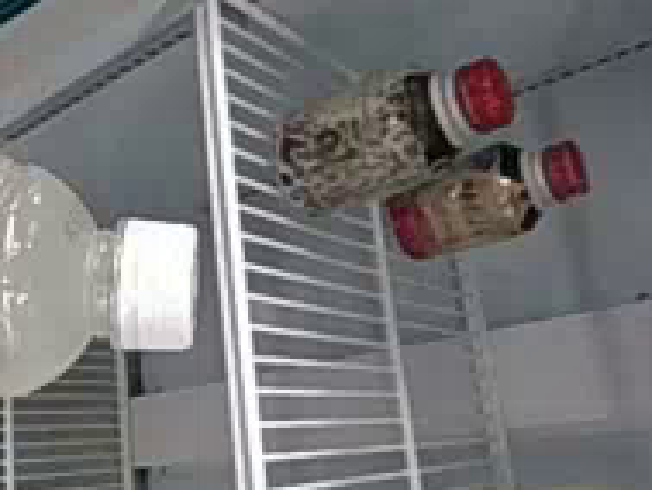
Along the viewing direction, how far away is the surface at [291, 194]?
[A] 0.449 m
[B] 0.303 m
[A] 0.449 m
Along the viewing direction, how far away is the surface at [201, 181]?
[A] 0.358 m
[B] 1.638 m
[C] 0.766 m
[C] 0.766 m
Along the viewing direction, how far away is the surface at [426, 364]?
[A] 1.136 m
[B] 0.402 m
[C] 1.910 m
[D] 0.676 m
[D] 0.676 m
